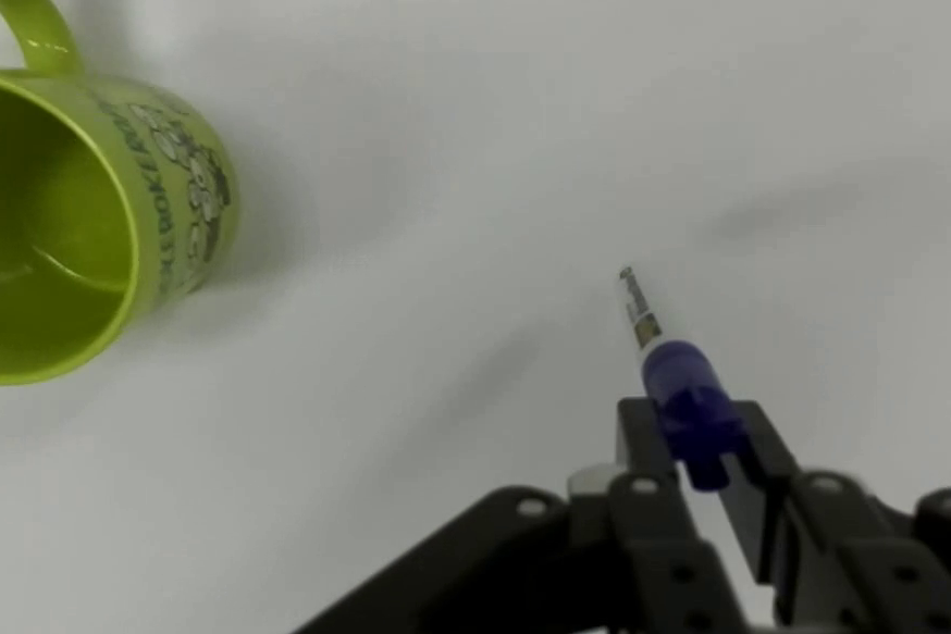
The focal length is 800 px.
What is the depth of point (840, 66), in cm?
31.2
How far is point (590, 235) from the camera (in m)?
0.32
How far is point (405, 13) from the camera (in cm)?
29.3
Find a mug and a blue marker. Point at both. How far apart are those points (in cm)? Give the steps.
Mug: at (46, 200), depth ≈ 28.8 cm
Blue marker: at (699, 418), depth ≈ 15.6 cm
Offset in the image plane ≈ 22.2 cm
Depth offset = 28.8 − 15.6 = 13.2 cm
Total distance = √(offset in the image plane² + depth offset²) = √(22.2² + 13.2²) = 25.8 cm
